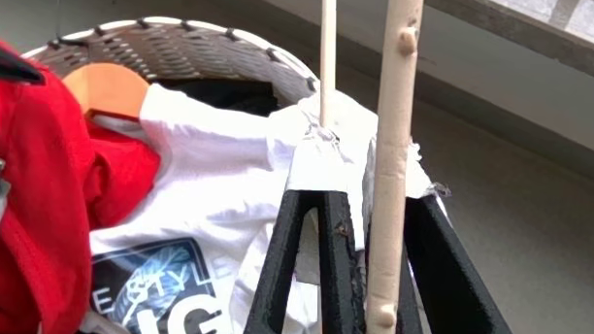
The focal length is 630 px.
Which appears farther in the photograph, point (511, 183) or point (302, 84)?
point (511, 183)

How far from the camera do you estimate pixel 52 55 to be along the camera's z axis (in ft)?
1.740

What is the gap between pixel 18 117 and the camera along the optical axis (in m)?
0.411

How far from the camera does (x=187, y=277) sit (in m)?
0.449

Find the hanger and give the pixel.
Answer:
[110, 91]

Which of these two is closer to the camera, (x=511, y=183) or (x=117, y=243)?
(x=117, y=243)

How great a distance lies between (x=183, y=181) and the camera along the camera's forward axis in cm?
47.4

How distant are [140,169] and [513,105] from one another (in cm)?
42.9

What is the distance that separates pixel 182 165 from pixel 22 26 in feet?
1.980

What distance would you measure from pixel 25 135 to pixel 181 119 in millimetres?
110

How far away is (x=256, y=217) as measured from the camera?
43.5cm

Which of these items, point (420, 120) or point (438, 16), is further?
point (420, 120)

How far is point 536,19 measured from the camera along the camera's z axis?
1.755 feet

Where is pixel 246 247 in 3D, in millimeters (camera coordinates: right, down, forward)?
(-36, 56, 444)

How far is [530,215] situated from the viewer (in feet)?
2.479

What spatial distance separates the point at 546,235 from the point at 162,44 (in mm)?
498

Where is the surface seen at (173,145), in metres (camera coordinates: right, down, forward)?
(-0.093, -0.016, 0.476)

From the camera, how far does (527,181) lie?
767 mm
